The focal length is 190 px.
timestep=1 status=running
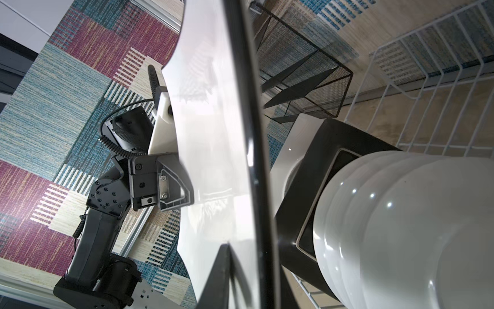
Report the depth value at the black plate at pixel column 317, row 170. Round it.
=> about 26 cm
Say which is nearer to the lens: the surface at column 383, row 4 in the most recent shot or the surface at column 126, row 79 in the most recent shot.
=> the surface at column 383, row 4 in the most recent shot
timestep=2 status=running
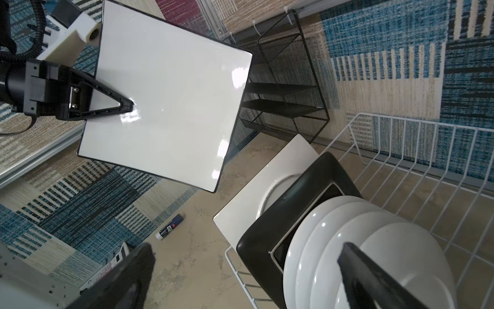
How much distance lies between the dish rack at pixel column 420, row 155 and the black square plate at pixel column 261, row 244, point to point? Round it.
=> about 45 cm
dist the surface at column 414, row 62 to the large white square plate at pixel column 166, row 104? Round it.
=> about 46 cm
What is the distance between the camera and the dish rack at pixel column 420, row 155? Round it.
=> about 45 cm
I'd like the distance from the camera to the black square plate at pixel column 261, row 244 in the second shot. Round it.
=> about 26 cm
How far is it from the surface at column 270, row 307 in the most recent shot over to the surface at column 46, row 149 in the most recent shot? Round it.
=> about 69 cm
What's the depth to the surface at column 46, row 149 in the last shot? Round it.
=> about 54 cm
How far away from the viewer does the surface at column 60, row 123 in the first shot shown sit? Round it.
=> about 67 cm
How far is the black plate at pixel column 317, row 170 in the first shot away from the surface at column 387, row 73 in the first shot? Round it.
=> about 38 cm
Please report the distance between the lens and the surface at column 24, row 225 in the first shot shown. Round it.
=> about 66 cm
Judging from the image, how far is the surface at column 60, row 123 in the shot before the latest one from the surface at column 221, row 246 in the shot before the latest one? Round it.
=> about 87 cm
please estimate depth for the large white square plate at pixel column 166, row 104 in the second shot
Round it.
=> about 30 cm
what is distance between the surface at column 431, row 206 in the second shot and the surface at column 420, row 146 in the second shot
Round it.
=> about 14 cm
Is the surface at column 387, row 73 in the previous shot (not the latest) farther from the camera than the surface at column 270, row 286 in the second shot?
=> yes
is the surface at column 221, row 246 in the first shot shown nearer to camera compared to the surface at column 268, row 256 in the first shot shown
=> no
